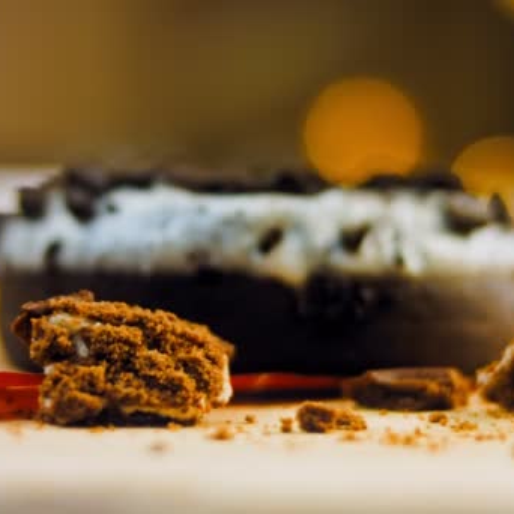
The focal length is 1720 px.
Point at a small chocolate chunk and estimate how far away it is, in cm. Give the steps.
Position in the image: (409, 390)
Opposite edges: (343, 390), (471, 388)
Span in the image = √((471 − 343)² + (390 − 388)²) = 128 px
Actual span ≈ 1.8 cm
Distance from the camera = focal length × actual span ÷ span in the image = 1720 × 1.8 ÷ 128 = 24.2 cm
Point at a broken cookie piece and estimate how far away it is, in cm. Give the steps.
Position in the image: (122, 362)
Opposite edges: (14, 332), (230, 385)
Span in the image = √((230 − 14)² + (385 − 332)²) = 222 px
Actual span ≈ 2.9 cm
Distance from the camera = focal length × actual span ÷ span in the image = 1720 × 2.9 ÷ 222 = 22.5 cm
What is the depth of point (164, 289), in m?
0.253
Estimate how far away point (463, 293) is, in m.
0.263
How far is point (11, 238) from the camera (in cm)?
27.8
